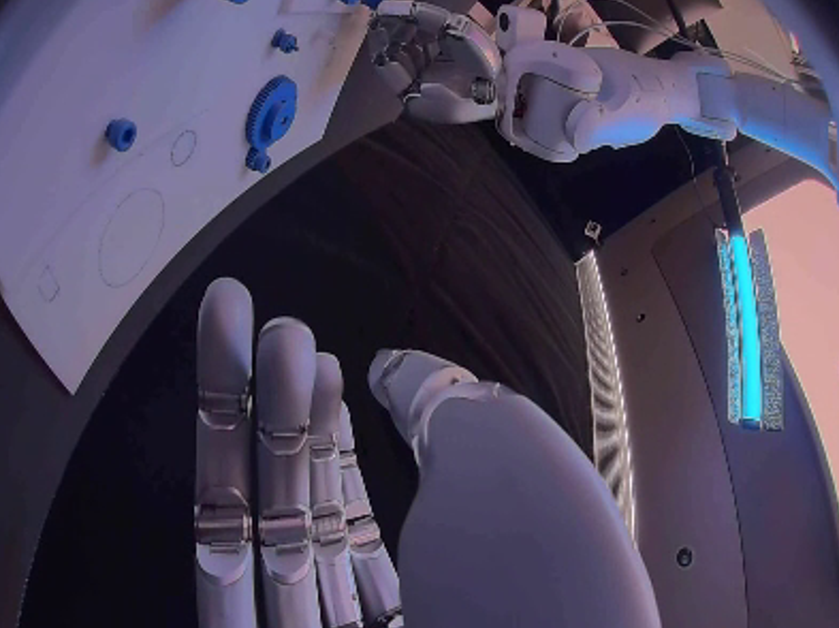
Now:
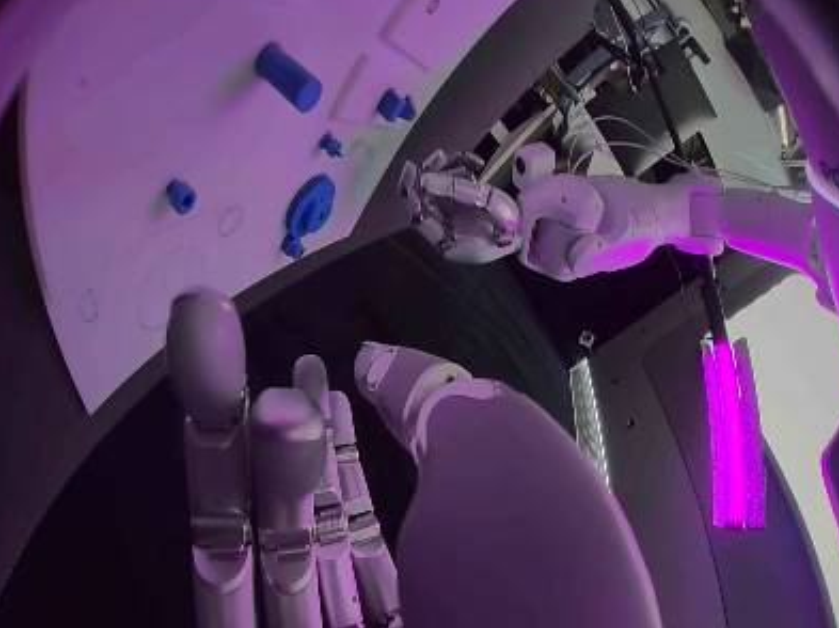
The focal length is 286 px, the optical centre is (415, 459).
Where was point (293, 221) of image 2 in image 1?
[254, 131]
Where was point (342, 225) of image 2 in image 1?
[312, 127]
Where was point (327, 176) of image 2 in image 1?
[286, 75]
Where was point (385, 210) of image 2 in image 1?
[360, 105]
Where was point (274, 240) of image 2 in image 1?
[236, 157]
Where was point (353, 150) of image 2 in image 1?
[311, 43]
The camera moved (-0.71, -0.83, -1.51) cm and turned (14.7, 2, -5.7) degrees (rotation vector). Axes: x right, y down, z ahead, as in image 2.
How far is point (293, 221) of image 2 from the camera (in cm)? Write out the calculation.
In image 1: (254, 131)
Lens distortion: too large to triangulate
Estimated depth ≈ 22.3 cm
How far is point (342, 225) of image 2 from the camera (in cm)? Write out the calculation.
In image 1: (312, 127)
Lens distortion: too large to triangulate
Estimated depth ≈ 34.7 cm
